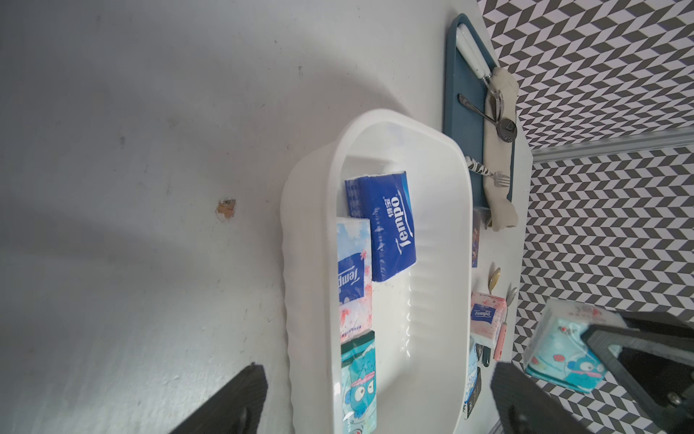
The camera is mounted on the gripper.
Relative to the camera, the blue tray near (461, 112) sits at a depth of 33 cm.
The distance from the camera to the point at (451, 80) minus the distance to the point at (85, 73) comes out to 20 cm.
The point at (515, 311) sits 70 cm from the camera.
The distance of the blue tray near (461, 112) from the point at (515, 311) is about 61 cm.
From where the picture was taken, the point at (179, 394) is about 12 cm away.
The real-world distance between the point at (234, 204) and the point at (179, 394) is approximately 9 cm.
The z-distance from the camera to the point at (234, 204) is 13 cm.
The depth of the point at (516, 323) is 73 cm.
